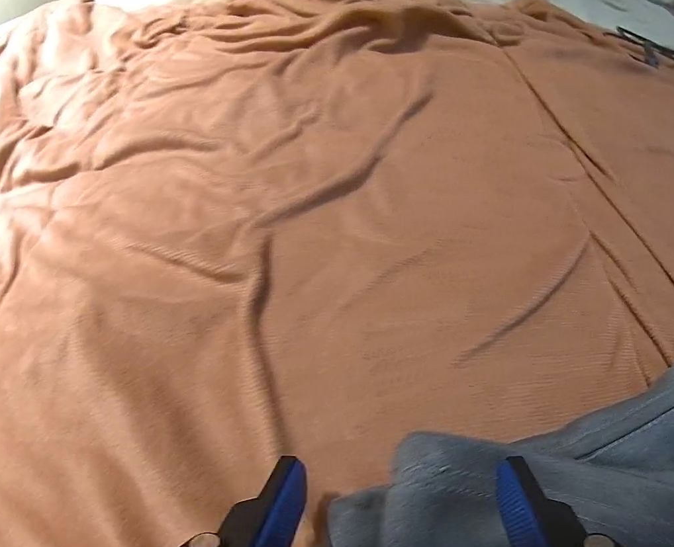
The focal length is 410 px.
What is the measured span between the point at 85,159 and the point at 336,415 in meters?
0.328

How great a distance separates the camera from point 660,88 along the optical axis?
0.949 feet

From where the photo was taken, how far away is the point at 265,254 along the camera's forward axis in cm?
20.1

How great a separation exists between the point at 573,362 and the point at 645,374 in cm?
4.0

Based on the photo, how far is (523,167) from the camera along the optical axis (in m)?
0.236

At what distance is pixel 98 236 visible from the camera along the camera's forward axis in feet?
0.773

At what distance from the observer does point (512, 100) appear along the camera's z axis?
279 millimetres

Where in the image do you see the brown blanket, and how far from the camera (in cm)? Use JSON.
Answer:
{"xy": [329, 229], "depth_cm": 21.2}

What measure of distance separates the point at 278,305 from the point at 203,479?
0.082 m

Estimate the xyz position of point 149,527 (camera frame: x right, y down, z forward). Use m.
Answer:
(-0.074, 0.088, 0.117)

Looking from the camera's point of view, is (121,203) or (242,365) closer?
(242,365)

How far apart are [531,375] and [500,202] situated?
4.27 inches

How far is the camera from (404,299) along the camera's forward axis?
177mm

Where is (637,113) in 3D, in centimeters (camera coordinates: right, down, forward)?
(25.3, -16.0, 26.8)

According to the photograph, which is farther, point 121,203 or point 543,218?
point 121,203

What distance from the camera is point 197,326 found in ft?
0.578

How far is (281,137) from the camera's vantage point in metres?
0.275

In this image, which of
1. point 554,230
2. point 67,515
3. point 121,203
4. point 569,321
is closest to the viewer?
point 67,515
